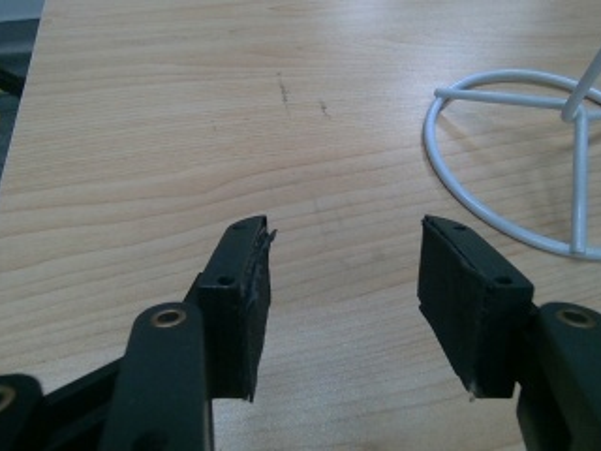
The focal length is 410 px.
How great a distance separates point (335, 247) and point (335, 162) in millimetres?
52

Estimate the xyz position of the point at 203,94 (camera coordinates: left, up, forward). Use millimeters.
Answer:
(57, 77, 240)

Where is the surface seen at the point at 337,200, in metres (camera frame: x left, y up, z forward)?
(-0.018, 0.012, 0.197)

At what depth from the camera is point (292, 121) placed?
0.229 m

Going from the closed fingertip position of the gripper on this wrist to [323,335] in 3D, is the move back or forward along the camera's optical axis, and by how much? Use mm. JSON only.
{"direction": "forward", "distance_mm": 46}

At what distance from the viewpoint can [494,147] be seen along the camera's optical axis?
0.724ft

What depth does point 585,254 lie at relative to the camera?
0.177m

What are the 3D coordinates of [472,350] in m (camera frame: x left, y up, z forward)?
(-0.033, -0.024, 0.077)

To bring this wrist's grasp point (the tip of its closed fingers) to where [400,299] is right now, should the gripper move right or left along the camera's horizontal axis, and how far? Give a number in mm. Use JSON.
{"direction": "right", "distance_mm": 31}

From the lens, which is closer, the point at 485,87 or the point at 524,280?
the point at 524,280

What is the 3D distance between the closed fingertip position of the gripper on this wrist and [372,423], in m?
0.074

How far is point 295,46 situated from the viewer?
0.894 ft

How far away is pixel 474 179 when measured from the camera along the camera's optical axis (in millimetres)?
207

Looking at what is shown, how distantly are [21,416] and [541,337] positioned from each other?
0.077 metres

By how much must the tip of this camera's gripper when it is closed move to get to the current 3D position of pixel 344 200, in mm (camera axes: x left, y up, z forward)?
(-11, 14, 85)

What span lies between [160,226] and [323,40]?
0.577 feet

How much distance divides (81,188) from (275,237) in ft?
0.323

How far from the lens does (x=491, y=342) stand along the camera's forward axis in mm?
75

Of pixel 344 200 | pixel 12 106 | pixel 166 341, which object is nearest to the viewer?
pixel 166 341

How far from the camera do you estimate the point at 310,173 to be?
0.206m

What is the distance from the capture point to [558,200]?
0.200 m

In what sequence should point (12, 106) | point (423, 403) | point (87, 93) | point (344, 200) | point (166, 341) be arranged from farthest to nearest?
point (12, 106), point (87, 93), point (344, 200), point (423, 403), point (166, 341)

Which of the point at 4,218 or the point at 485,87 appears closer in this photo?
the point at 4,218

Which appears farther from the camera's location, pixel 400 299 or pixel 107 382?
pixel 400 299

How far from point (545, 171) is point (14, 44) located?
161.9 centimetres

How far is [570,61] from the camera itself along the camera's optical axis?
0.272 metres

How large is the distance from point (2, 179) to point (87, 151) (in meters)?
0.041
